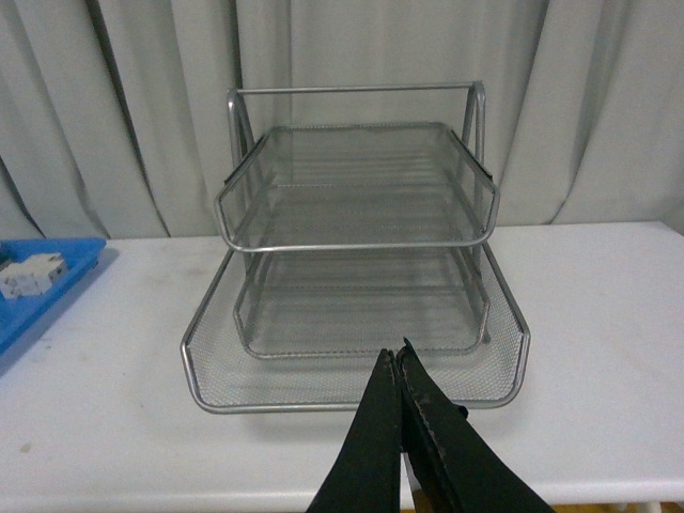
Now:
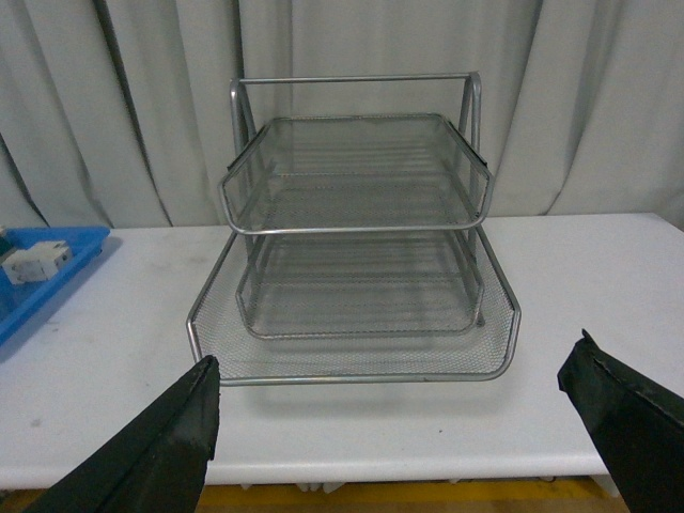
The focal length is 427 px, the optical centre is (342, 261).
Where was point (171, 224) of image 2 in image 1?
[169, 235]
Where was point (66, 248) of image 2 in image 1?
[61, 261]
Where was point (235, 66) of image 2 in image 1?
[233, 74]
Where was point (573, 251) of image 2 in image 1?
[579, 262]
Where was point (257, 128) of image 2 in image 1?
[255, 139]
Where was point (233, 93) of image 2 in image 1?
[230, 104]
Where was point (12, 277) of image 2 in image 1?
[5, 291]
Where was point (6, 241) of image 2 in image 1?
[1, 253]
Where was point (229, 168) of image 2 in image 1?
[226, 182]
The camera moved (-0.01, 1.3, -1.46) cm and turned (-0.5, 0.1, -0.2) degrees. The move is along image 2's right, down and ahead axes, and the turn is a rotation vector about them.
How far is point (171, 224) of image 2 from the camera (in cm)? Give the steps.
Same point in image 1: (169, 235)
Lens distortion: small
With the camera's turn undone = (169, 235) rotated by (0.5, -0.1, 0.2) degrees = (168, 231)
Disparity in y = 231 − 224 = 7 px, too small to triangulate
Depth by eye ≈ 76.9 cm
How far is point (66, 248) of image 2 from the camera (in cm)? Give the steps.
Same point in image 1: (61, 261)
Lens distortion: small
With the camera's turn undone = (61, 261) rotated by (0.5, -0.1, 0.2) degrees = (60, 256)
Disparity in y = 256 − 248 = 8 px, too small to triangulate
Depth by eye ≈ 64.0 cm
